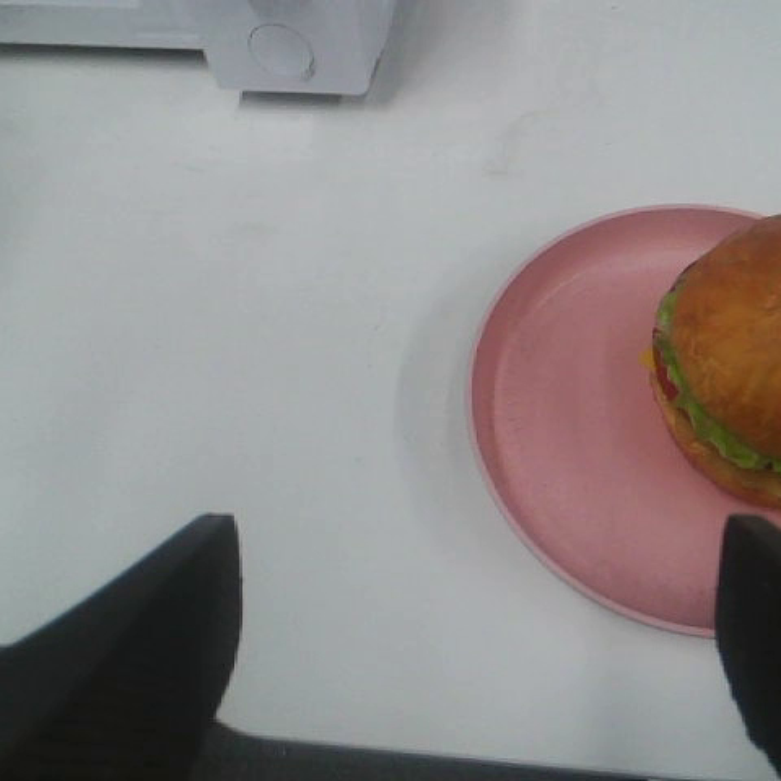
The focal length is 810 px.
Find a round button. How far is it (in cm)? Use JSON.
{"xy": [280, 49], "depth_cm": 46.2}
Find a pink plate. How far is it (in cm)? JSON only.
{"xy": [591, 480], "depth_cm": 36.6}
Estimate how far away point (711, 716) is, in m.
0.32
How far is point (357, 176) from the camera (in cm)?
47.3
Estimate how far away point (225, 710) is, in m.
0.33
